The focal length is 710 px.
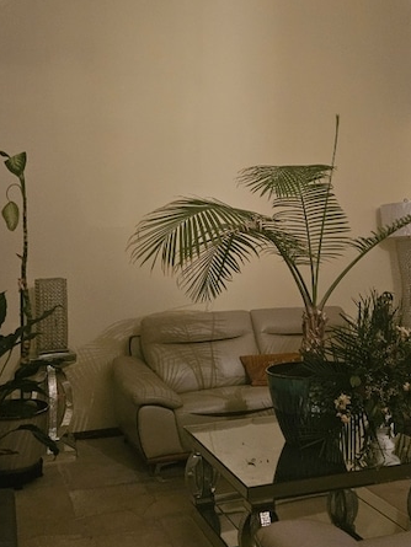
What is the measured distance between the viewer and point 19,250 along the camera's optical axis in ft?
15.7

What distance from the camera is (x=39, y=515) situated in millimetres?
3610

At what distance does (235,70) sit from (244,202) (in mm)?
978

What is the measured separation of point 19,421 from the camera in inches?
156

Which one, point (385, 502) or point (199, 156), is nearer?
point (385, 502)

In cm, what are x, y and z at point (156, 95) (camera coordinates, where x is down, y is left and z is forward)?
(-127, 35, 502)

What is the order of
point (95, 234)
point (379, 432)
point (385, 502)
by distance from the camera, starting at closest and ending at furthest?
point (379, 432)
point (385, 502)
point (95, 234)

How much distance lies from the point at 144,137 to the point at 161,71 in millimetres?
489

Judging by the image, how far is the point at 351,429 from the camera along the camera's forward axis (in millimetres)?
2945

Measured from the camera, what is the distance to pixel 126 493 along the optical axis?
152 inches

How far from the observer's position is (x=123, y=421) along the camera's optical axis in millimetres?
4412

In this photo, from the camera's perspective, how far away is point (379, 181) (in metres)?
5.58

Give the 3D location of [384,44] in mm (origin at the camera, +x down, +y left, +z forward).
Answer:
(-1834, -1434, 5512)

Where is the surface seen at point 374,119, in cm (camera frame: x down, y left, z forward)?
(-122, -134, 552)

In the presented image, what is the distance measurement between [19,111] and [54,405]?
6.33 ft

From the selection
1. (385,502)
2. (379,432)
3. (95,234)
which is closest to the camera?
(379,432)

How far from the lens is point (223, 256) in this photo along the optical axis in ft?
11.9

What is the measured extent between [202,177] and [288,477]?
110 inches

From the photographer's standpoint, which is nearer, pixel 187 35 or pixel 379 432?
pixel 379 432

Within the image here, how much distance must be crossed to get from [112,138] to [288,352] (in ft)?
6.21

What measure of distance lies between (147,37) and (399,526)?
11.6 feet

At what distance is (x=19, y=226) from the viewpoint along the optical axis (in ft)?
15.7

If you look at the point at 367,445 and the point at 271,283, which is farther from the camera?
the point at 271,283
